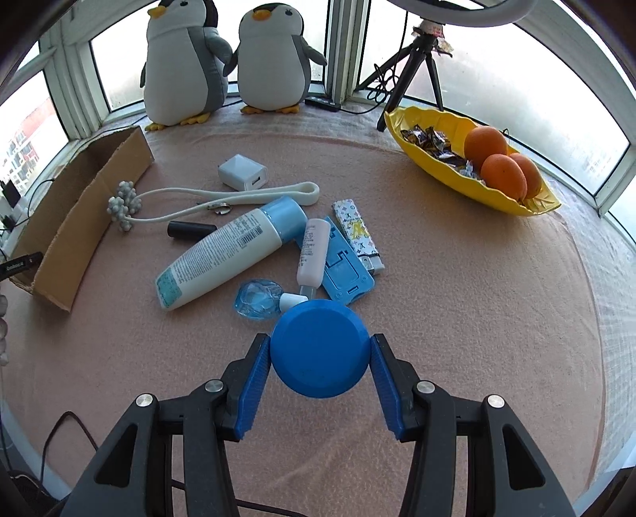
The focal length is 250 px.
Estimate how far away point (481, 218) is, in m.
0.257
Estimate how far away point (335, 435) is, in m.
0.146
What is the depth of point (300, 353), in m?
0.106
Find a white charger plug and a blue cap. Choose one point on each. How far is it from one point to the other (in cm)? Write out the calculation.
White charger plug: pixel (239, 173), depth ≈ 23.2 cm
Blue cap: pixel (286, 214), depth ≈ 19.9 cm
Offset across the image ≈ 8.0 cm
Depth offset = 23.2 - 19.9 = 3.3 cm
Distance = √(offset across the image² + depth offset²) = √(8.0² + 3.3²) = 8.7 cm
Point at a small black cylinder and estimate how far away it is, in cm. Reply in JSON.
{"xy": [182, 230], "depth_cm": 20.7}
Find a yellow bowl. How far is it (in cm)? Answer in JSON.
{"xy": [456, 128], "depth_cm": 31.0}
